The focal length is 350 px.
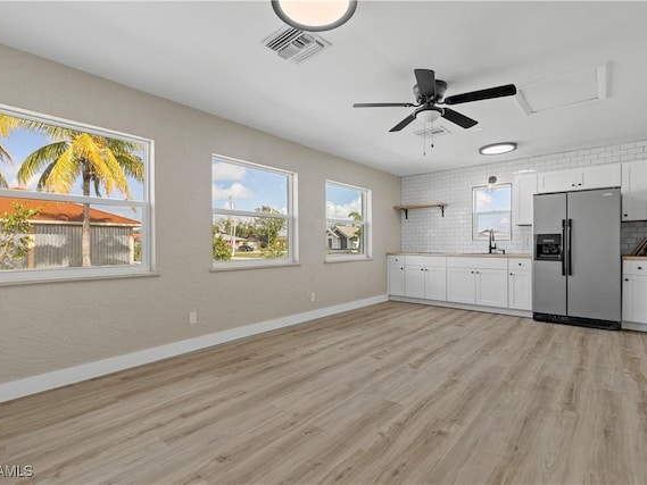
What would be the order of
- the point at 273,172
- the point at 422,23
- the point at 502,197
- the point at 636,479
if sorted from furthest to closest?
the point at 502,197
the point at 273,172
the point at 422,23
the point at 636,479

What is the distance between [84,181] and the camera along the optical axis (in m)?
2.94

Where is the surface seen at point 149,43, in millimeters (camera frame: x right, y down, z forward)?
(-1243, -1422, 2460)

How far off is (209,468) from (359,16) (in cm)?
271

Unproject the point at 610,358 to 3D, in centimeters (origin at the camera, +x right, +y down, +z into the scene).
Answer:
(274, 111, 336)

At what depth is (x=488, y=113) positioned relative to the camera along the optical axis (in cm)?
378

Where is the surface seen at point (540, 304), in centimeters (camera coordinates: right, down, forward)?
(307, 88, 495)

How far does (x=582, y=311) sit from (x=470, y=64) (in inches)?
148

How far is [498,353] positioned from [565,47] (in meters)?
2.70

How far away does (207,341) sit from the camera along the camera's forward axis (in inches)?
145

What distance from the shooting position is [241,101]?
3.46 metres

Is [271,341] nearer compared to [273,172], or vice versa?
[271,341]

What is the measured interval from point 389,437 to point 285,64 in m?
2.74

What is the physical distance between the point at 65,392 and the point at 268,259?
2.50 meters

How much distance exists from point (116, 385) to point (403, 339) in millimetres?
2865

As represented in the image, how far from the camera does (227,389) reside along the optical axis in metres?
2.63

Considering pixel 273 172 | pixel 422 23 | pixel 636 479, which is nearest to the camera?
pixel 636 479

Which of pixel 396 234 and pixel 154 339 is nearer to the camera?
pixel 154 339

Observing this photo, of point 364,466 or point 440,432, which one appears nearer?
point 364,466

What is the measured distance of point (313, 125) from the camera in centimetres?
414

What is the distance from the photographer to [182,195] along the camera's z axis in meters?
3.52

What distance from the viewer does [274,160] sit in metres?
4.52

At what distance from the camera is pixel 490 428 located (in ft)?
6.88
